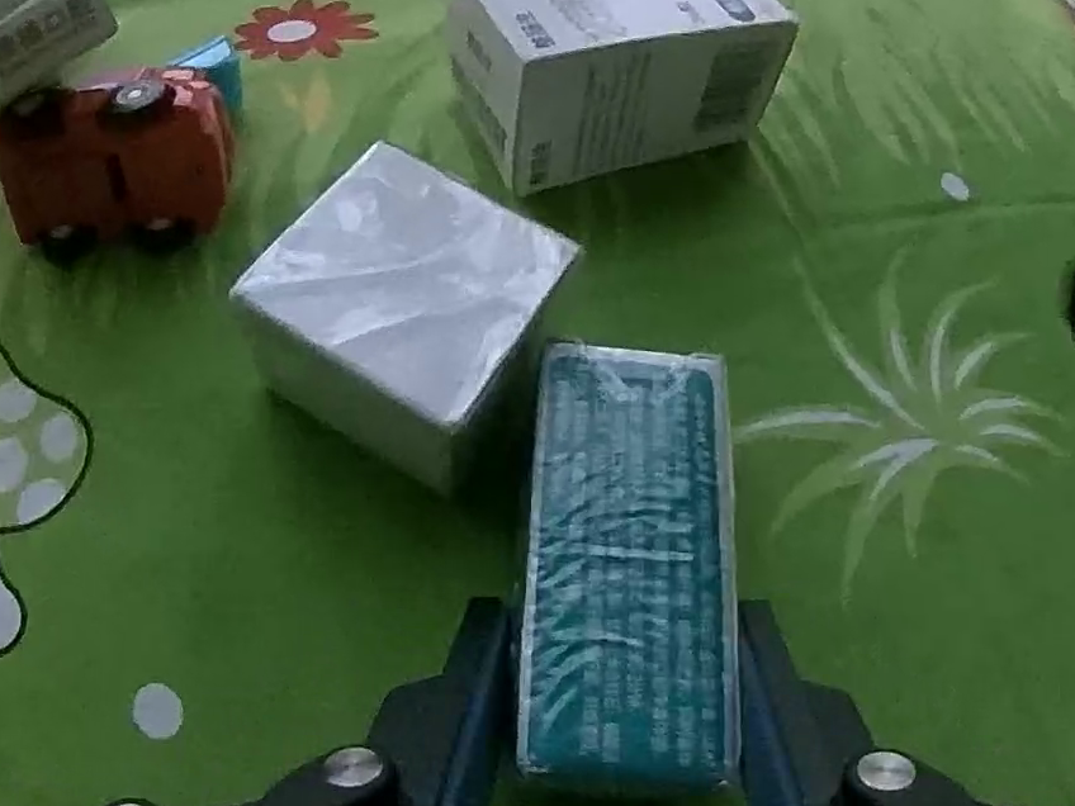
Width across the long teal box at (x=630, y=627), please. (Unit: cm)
~2.9 centimeters

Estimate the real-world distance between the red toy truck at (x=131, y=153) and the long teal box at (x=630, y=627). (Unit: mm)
~128 millimeters

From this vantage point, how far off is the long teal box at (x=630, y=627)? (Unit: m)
~0.102 meters

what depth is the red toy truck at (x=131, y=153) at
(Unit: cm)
~12.7 centimeters

